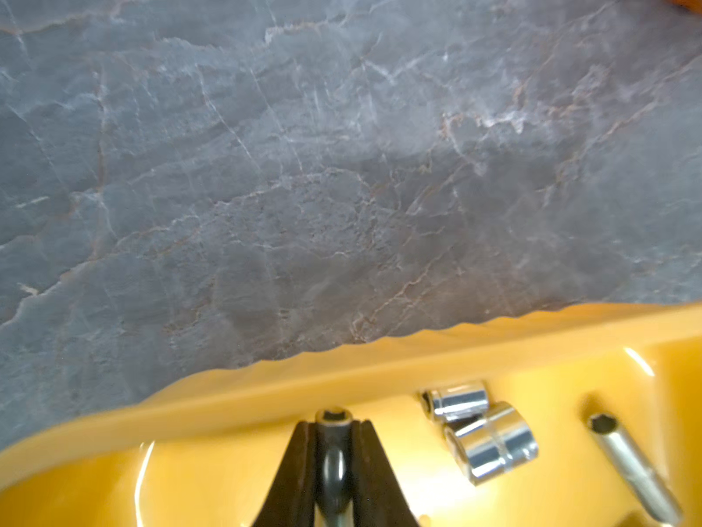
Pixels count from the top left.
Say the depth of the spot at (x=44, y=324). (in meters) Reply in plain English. It's about 0.103 metres away.
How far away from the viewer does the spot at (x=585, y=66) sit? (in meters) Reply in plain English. Maybe 0.139 metres.
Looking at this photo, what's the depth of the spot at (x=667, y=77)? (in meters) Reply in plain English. It's roughly 0.145 metres from the lens.
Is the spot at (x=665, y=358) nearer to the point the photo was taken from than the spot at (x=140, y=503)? No.
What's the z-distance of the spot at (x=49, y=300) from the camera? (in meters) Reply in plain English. About 0.103 metres from the camera.
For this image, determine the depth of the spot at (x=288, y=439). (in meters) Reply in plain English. About 0.111 metres from the camera.
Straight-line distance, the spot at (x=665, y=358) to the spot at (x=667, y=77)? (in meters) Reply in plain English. Roughly 0.118 metres.
